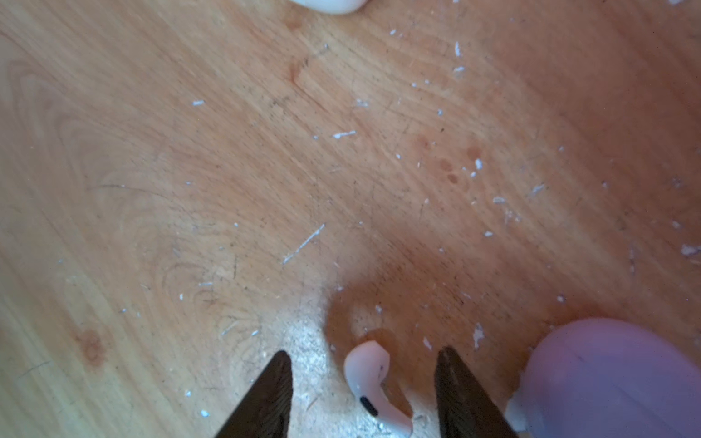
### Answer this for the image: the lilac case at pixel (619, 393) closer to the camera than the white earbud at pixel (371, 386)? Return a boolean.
True

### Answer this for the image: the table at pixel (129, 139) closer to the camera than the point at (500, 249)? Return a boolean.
False

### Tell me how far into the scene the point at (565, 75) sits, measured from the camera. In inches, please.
About 4.0 in.

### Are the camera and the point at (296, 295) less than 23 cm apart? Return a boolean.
True

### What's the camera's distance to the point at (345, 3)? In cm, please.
About 10.6 cm.

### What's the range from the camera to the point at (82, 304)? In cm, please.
About 14.5 cm.

